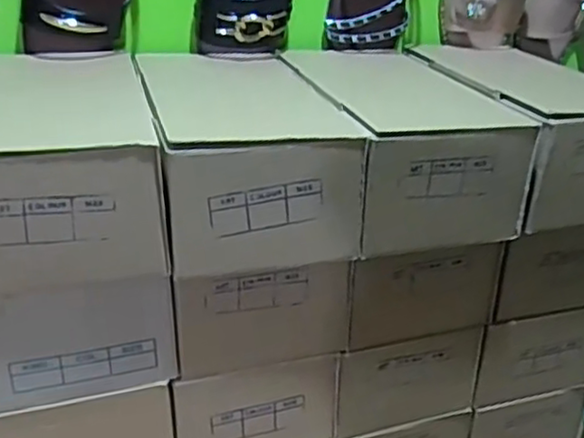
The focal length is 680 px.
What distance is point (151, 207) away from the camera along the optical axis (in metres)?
0.450

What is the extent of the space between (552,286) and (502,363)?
0.090 metres

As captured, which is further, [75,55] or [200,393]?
[75,55]

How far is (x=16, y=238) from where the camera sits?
432mm

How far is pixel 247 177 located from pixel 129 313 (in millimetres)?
131

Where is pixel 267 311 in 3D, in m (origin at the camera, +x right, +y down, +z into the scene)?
(-0.019, 0.072, 0.530)

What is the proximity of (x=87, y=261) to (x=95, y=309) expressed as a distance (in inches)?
1.61

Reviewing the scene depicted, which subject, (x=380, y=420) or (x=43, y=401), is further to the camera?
(x=380, y=420)

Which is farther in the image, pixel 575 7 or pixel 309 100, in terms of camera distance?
pixel 575 7

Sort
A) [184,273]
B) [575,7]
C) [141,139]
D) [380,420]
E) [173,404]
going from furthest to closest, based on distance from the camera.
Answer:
[575,7]
[380,420]
[173,404]
[184,273]
[141,139]

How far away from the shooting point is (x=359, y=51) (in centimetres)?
74.6

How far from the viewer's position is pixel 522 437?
0.693 meters

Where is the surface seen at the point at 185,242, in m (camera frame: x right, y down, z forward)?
(-0.074, 0.016, 0.469)

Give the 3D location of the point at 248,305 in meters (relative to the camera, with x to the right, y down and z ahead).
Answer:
(-0.033, 0.066, 0.521)

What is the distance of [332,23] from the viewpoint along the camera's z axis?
0.712 metres

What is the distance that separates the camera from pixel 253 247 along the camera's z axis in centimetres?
49.0

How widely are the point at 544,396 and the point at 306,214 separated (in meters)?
0.362

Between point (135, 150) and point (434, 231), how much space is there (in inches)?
9.50

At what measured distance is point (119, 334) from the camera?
49.4cm

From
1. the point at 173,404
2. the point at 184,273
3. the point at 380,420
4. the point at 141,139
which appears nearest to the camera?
the point at 141,139

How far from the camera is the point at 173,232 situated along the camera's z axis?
46.3cm

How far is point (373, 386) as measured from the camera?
59.8 cm

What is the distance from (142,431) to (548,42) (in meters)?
0.639
